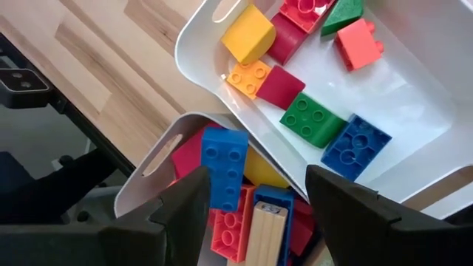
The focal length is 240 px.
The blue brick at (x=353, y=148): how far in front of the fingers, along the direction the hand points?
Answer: Close to 8.8cm.
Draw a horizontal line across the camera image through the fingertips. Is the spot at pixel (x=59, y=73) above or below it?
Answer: In the camera image, the spot at pixel (x=59, y=73) is above the fingertips.
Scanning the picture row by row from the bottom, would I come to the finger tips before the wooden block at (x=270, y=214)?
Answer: No.
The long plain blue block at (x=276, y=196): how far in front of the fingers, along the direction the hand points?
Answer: Close to 7.2cm.
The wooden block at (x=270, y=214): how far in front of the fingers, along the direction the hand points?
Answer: Close to 5.8cm.
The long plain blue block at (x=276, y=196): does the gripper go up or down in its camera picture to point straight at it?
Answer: Down, as the camera sees it.
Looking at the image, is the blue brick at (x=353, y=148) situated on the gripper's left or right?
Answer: That's right.
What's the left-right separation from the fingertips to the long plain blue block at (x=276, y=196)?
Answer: Maybe 1.8cm to the right.
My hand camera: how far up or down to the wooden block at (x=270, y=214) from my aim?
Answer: Go 6.9cm down.
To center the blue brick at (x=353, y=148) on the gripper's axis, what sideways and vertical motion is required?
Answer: The gripper should go 8.3cm to the right and 2.6cm down.
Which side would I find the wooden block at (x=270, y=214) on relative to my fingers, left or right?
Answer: From what I can see, right.
